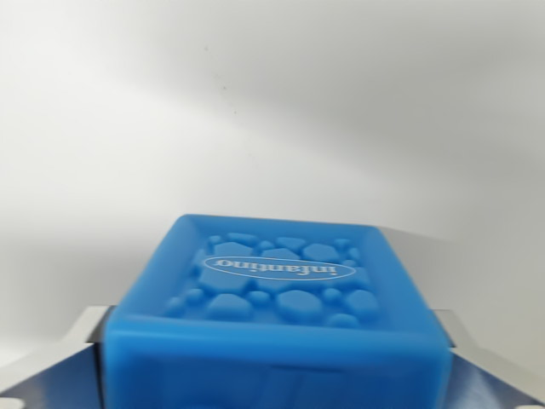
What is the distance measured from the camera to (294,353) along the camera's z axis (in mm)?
71

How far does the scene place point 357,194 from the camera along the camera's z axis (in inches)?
4.34

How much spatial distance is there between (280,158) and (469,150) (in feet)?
0.153

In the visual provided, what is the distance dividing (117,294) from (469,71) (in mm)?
106

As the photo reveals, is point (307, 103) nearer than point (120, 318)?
No

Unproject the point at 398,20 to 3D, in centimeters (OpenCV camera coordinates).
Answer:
(2.7, -4.2, 9.9)

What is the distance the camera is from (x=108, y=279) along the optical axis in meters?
0.117

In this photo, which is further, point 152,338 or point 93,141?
point 93,141

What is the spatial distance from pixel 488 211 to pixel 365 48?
2.04 inches

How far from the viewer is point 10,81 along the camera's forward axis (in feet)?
0.337

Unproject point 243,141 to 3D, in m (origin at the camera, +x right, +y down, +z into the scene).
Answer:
(-0.009, -0.016, 0.107)

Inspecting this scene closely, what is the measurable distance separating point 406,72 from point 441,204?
3.5 cm

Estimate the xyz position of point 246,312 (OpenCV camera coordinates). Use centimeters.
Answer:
(-0.6, 2.0, 7.9)

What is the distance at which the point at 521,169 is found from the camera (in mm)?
108

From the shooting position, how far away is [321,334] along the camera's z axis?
0.073m

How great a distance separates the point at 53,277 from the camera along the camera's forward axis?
0.384 ft

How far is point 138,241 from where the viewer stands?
114 millimetres

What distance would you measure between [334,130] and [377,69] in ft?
0.056

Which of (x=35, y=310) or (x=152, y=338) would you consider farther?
(x=35, y=310)

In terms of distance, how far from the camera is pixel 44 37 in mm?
100

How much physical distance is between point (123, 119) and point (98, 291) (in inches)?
1.87
